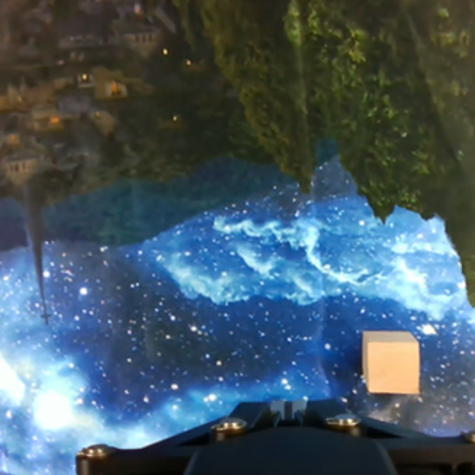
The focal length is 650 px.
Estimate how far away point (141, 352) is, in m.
0.405
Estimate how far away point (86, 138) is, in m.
0.395
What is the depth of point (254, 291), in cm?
40.2
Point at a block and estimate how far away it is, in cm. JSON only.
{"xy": [390, 346], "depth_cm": 37.5}
